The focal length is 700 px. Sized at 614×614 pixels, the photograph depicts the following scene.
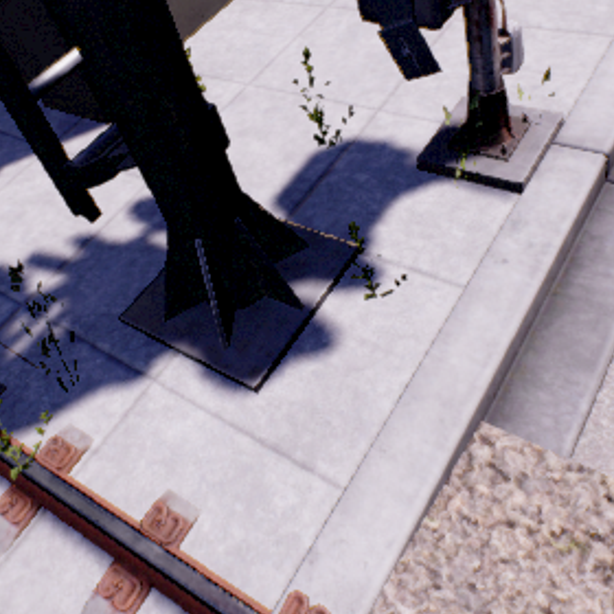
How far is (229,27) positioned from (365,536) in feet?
15.9

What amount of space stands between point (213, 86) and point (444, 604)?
423cm

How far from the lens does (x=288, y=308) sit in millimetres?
3978

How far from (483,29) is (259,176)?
71.7 inches

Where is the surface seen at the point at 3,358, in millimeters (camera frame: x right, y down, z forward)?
(-1865, 287, 4314)

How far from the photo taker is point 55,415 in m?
3.96

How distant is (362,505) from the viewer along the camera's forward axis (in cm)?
326

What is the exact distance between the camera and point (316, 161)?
479cm

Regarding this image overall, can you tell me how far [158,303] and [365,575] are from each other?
1.93 m

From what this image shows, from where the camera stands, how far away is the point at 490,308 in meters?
3.72

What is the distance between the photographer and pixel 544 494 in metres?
3.29

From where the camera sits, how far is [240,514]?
3.39m

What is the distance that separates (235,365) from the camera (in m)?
3.83

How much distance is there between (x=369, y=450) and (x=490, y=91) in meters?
2.16

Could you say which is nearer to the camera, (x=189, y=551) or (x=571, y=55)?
(x=189, y=551)

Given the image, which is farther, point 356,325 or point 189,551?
point 356,325

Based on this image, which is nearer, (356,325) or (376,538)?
(376,538)

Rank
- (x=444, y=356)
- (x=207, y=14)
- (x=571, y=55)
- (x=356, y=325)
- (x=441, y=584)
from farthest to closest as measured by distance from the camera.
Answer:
(x=207, y=14), (x=571, y=55), (x=356, y=325), (x=444, y=356), (x=441, y=584)

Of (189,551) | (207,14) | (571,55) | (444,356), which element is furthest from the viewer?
(207,14)

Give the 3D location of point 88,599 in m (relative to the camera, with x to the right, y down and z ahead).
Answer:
(-0.96, 1.24, 3.29)

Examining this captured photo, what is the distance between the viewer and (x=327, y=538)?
10.5 feet

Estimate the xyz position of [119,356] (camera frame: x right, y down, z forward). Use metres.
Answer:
(-1.09, 0.26, 4.12)

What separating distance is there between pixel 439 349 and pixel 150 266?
1948 millimetres
